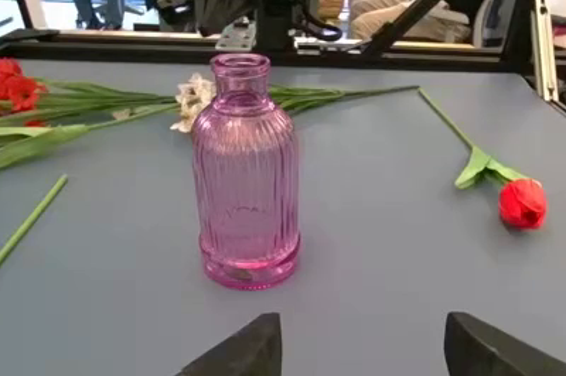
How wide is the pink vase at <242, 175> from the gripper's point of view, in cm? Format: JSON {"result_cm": 5.9}
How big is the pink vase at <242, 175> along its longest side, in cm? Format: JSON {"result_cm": 13.4}
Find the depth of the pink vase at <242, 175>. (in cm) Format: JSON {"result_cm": 24.7}
